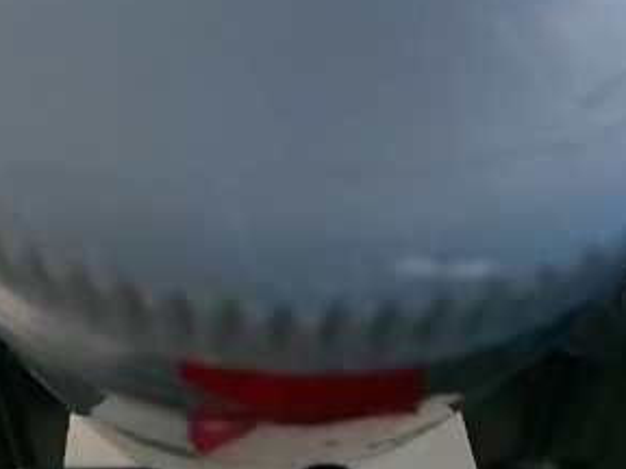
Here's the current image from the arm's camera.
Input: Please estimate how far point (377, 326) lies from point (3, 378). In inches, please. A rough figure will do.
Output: 2 inches
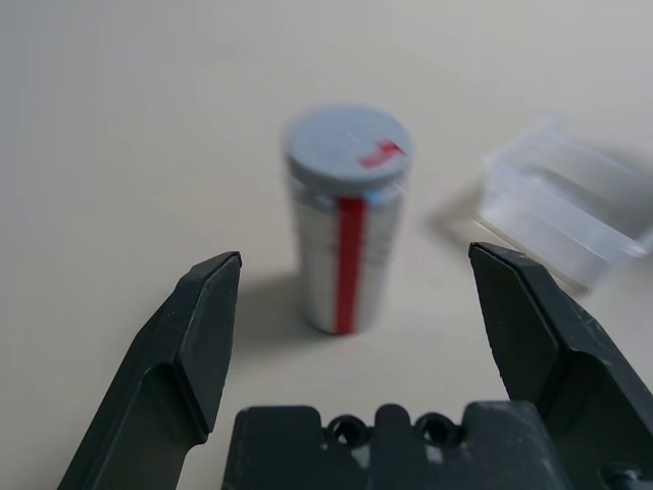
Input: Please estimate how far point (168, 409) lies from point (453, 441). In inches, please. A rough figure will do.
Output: 2 inches
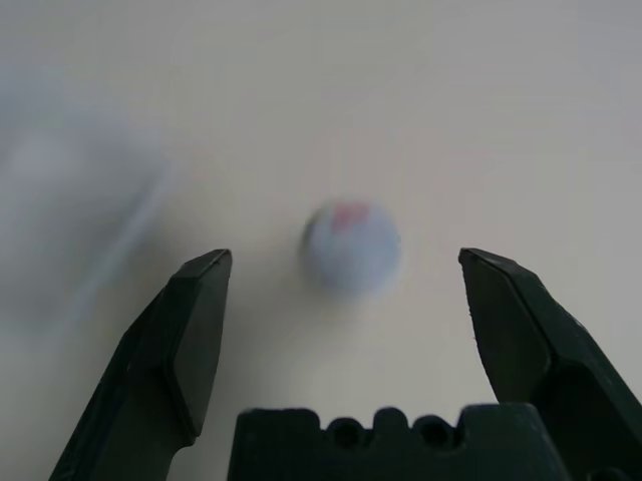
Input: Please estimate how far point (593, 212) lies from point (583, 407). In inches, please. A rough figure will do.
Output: 9 inches
